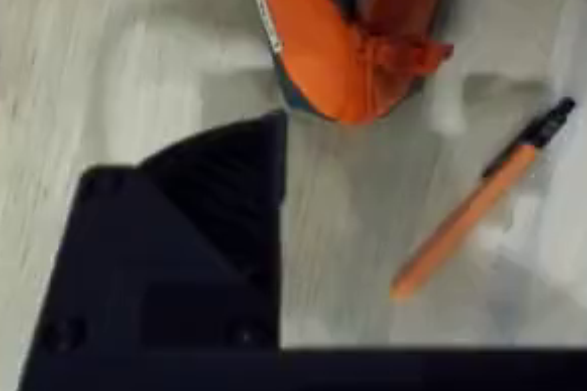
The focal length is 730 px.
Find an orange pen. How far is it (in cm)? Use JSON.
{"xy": [509, 166], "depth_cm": 40.3}
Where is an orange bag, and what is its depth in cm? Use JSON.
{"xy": [354, 65], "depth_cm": 33.1}
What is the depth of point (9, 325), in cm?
42.2
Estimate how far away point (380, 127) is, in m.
0.41
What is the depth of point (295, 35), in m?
0.35
